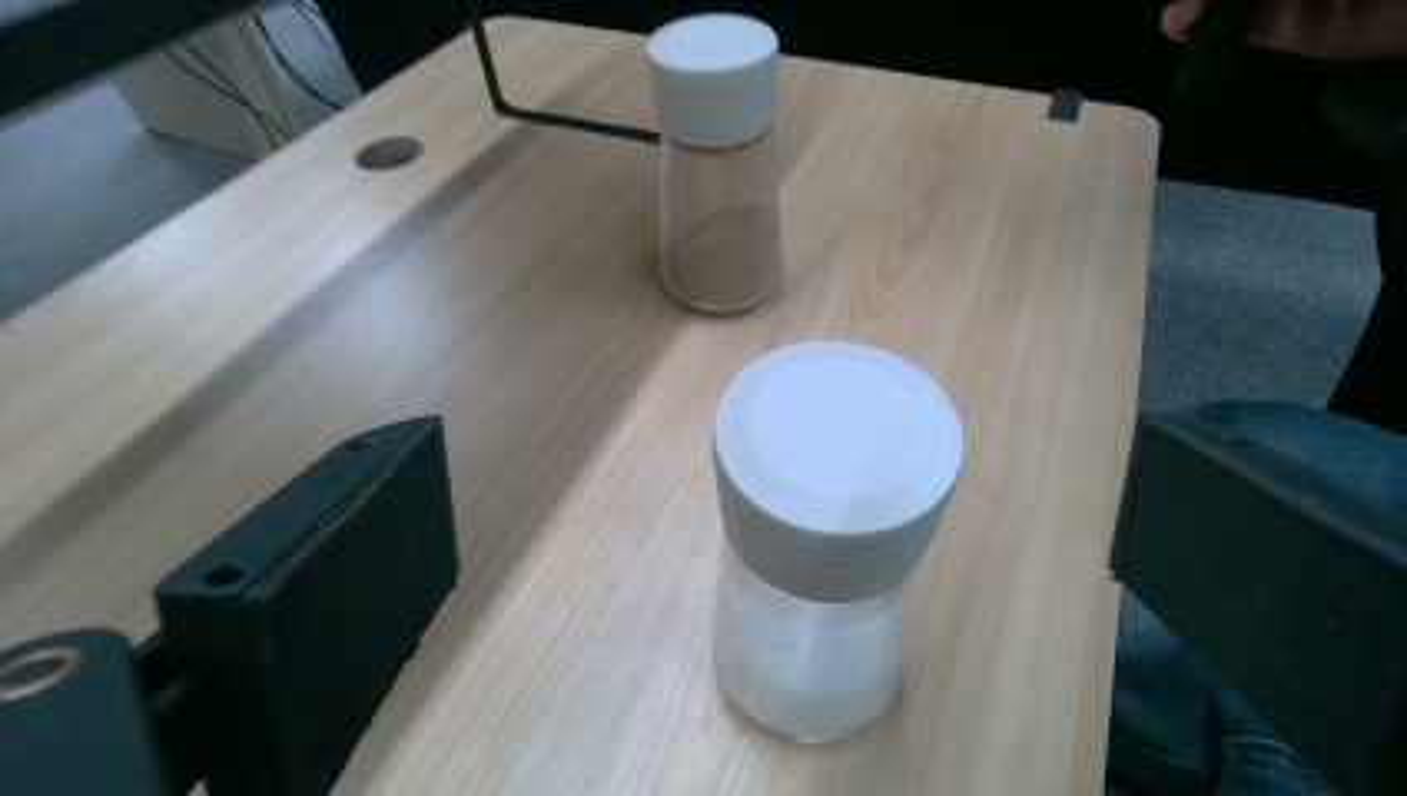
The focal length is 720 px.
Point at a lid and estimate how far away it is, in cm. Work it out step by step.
Position in the image: (711, 51)
Opposite edges: (652, 81), (774, 81)
Apparent span = 774 - 652 = 122 px
Real span ≈ 6.0 cm
Depth = focal length × real span / apparent span = 720 × 6.0 / 122 = 35.4 cm
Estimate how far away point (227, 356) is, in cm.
43.3
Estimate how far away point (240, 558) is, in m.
0.062
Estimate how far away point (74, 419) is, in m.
0.404
